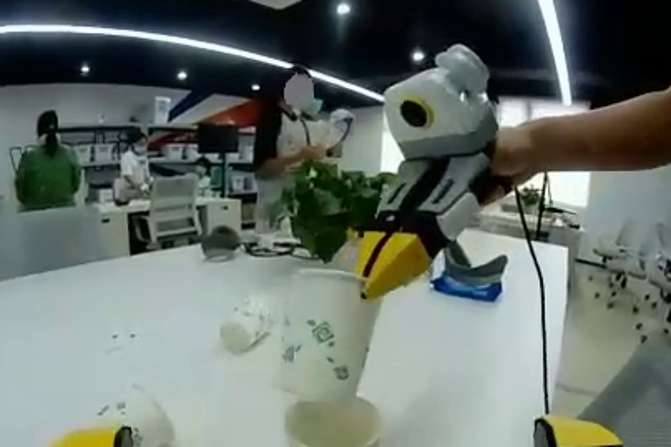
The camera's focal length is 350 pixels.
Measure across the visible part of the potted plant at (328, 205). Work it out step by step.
Real span: about 22.3 cm
Opposite edges: (306, 247), (347, 171)
Span in the image = sqrt((347 - 306)^2 + (247 - 171)^2) = 86 px
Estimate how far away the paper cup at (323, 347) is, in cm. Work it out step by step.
Real span: about 8.4 cm
Opposite edges: (313, 400), (339, 271)
Span in the image = sqrt((339 - 313)^2 + (400 - 271)^2) = 132 px
Depth = focal length * real span / span in the image = 350 * 8.4 / 132 = 22.3 cm
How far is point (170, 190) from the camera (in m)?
2.797
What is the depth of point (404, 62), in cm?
443.6
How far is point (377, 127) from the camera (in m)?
5.798
